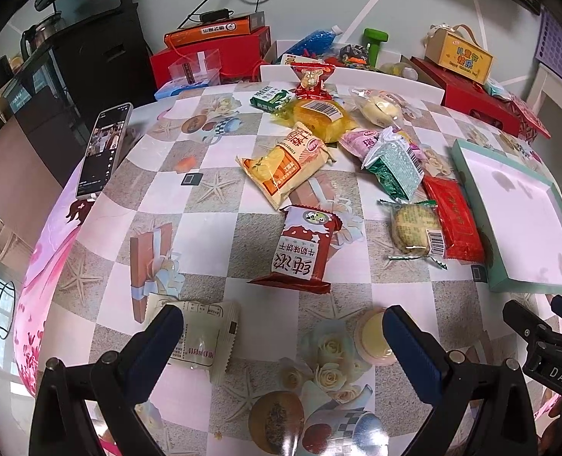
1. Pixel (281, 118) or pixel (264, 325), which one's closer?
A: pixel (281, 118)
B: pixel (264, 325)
B: pixel (264, 325)
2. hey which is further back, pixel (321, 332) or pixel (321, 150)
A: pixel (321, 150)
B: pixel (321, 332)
A: pixel (321, 150)
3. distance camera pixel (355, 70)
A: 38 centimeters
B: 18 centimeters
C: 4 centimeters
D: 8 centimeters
A: 38 centimeters
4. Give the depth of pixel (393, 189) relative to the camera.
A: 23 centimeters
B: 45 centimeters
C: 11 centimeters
A: 23 centimeters
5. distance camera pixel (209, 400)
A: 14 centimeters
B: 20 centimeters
A: 14 centimeters
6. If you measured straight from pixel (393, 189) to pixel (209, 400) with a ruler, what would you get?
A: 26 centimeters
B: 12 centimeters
A: 26 centimeters
